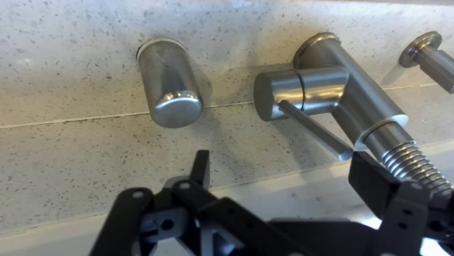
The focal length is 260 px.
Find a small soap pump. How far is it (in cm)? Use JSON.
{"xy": [427, 58], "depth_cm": 32.8}
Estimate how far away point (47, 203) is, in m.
0.208
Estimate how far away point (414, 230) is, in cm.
8.2
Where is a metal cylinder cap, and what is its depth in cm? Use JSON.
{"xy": [170, 83], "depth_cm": 19.7}
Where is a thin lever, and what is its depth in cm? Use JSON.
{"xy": [314, 129], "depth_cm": 18.5}
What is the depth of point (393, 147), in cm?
20.6
